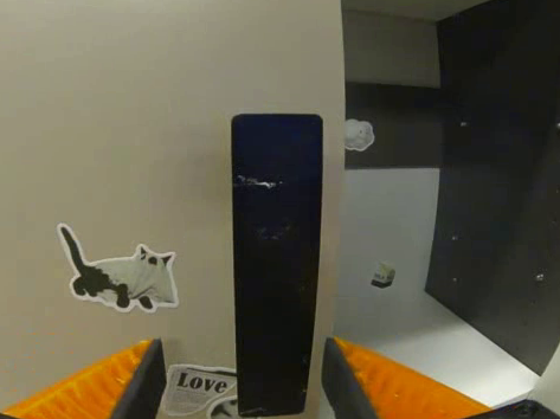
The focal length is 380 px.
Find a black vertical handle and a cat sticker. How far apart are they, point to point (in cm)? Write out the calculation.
Black vertical handle: pixel (277, 140), depth ≈ 11.7 cm
Cat sticker: pixel (126, 282), depth ≈ 16.5 cm
Offset in the image plane ≈ 9.4 cm
Depth offset = 16.5 - 11.7 = 4.8 cm
Distance = sqrt(offset in the image plane^2 + depth offset^2) = sqrt(9.4^2 + 4.8^2) = 10.6 cm
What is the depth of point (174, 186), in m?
0.158
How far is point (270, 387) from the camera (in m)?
0.137
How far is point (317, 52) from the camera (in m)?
0.150
